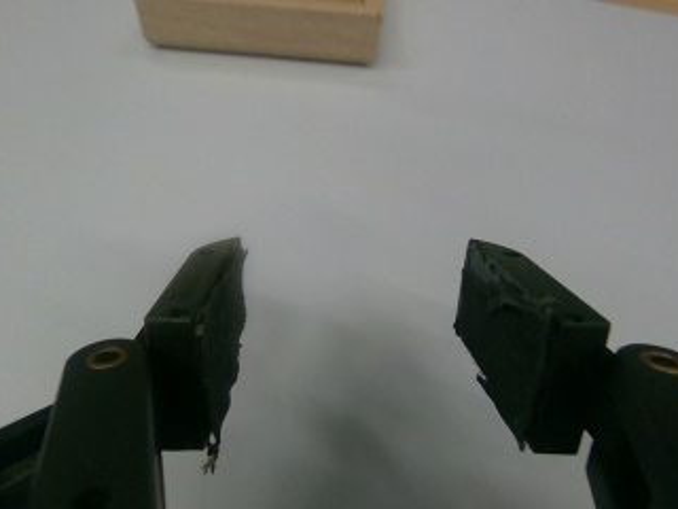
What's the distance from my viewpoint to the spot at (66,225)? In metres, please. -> The depth is 0.166 m.
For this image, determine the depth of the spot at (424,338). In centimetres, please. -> About 15.3 cm.
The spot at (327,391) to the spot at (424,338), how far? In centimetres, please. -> Looks like 3.7 cm.
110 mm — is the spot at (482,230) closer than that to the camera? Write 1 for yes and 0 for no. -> 0
